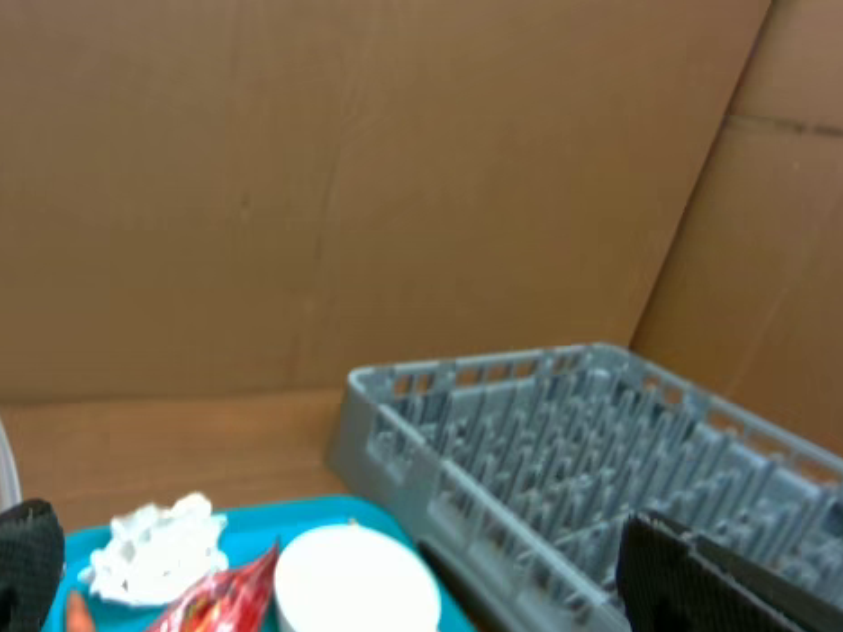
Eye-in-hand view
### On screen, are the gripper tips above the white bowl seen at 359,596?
Yes.

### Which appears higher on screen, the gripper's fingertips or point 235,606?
The gripper's fingertips.

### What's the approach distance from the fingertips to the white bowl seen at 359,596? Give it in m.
0.221 meters.

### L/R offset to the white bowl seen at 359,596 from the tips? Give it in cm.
1.2 centimeters to the right.

